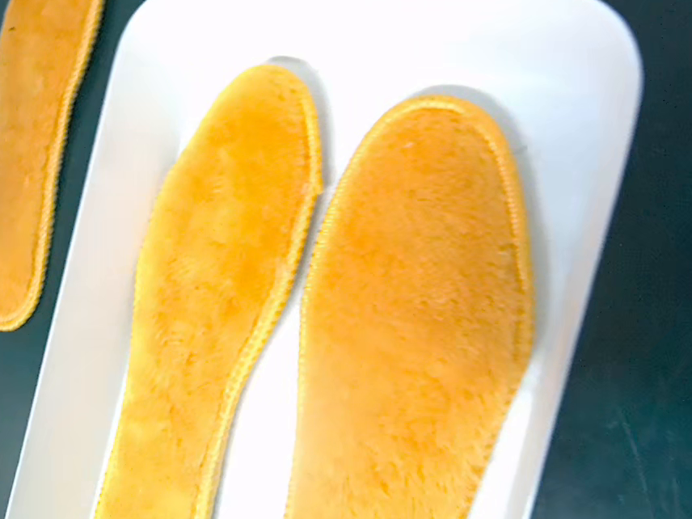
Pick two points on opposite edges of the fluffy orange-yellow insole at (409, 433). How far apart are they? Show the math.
Real span ≈ 6.4 cm
Edge pixels: (298, 416), (491, 446)
Span in the image = √((491 - 298)² + (446 - 416)²) = 195 px
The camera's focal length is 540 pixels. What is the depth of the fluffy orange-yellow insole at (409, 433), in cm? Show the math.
Depth = focal length × real span / span in the image = 540 × 6.4 / 195 = 17.7 cm
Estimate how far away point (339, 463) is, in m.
0.19
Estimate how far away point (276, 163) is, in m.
0.21
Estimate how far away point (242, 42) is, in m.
0.23
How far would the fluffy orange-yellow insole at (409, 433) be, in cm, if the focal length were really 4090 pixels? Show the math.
Depth = focal length × real span / span in the image = 4090 × 6.4 / 195 = 134.2 cm
